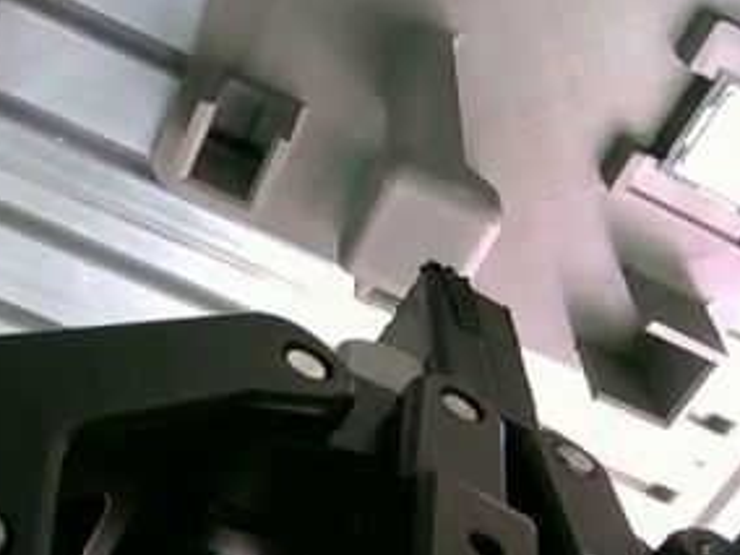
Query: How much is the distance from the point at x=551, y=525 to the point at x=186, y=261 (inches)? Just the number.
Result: 11.6
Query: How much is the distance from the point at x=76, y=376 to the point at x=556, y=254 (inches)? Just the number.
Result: 11.8
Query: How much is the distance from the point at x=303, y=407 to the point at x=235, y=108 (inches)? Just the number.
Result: 9.7
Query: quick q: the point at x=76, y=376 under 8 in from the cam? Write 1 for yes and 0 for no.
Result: 1
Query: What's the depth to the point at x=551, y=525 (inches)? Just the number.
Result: 4.6
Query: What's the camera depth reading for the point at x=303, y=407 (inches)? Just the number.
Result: 4.6
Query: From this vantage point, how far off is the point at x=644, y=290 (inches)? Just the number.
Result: 14.7
